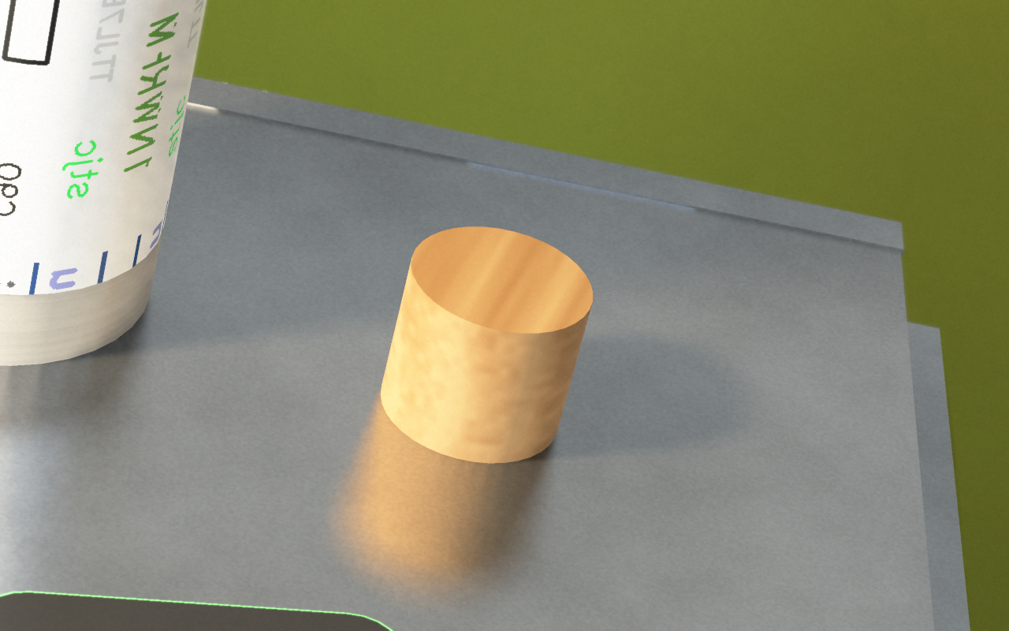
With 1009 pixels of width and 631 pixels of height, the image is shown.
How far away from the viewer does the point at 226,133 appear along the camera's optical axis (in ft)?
2.308

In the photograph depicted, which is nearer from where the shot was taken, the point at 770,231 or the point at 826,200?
the point at 770,231

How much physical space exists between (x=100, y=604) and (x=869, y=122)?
2.269 ft

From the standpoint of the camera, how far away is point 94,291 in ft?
2.054

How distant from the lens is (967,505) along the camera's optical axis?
1.269 m

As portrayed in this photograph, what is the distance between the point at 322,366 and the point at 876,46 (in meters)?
0.593

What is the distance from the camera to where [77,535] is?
592 millimetres

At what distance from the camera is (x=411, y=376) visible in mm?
629

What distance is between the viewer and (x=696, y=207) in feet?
2.353

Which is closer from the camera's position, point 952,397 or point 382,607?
point 382,607

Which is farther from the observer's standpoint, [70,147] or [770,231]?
[770,231]

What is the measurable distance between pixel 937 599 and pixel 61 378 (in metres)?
0.160

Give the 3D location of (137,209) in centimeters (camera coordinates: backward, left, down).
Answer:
(-62.3, 6.3, -1.8)

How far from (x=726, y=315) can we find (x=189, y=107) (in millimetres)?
113

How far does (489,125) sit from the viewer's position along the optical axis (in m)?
1.293

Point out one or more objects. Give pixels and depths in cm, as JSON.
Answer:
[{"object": "cylinder", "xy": [485, 344], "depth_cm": 61.8}]

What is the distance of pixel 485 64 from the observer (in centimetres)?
128.3

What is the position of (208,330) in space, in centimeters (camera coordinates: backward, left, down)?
(-64.7, 5.3, 0.3)
